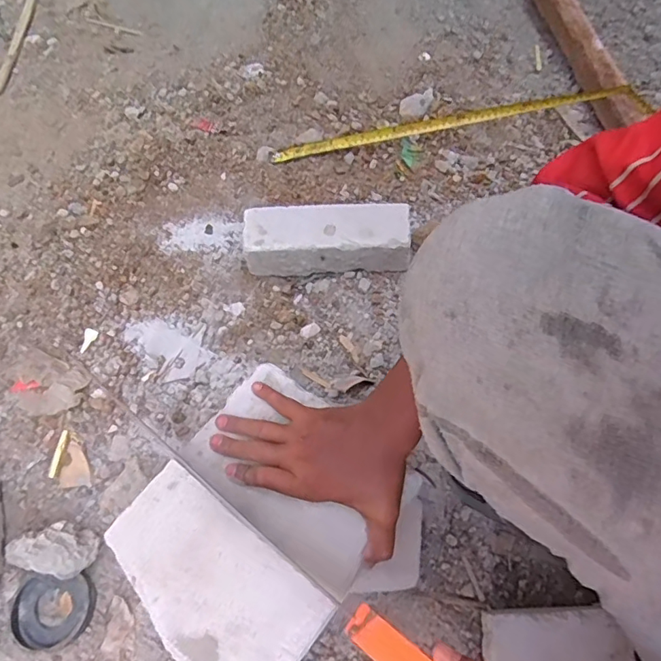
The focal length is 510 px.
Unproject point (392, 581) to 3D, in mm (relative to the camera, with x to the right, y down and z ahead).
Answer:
(63, 255, 516)

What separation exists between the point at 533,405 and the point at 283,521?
314mm

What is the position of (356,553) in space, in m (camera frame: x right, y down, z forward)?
(0.023, 0.193, 0.438)

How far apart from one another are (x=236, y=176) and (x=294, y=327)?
0.297 meters

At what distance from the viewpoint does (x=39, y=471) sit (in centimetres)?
62.5

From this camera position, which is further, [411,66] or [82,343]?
[411,66]

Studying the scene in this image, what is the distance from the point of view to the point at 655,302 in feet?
0.631

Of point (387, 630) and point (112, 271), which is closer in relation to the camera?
point (387, 630)

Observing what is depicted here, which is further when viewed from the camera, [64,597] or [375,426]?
[64,597]

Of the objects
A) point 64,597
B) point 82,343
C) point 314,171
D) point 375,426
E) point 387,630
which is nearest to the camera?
point 387,630

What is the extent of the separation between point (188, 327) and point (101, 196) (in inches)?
10.98

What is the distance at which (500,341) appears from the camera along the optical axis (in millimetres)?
197

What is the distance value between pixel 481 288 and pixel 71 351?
0.634m

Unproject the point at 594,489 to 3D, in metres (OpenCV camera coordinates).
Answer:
(0.109, 0.066, 0.209)

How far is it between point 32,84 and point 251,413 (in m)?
0.853

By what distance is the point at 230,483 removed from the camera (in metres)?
0.466

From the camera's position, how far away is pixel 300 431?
45.7 centimetres

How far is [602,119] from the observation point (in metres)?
0.866

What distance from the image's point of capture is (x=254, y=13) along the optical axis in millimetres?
1024

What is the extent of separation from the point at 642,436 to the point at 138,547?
0.418 metres

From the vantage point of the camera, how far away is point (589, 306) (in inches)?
7.45

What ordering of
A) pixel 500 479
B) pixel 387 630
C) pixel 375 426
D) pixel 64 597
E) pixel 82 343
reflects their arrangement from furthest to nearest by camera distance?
1. pixel 82 343
2. pixel 64 597
3. pixel 375 426
4. pixel 387 630
5. pixel 500 479

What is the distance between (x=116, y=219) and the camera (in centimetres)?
78.4
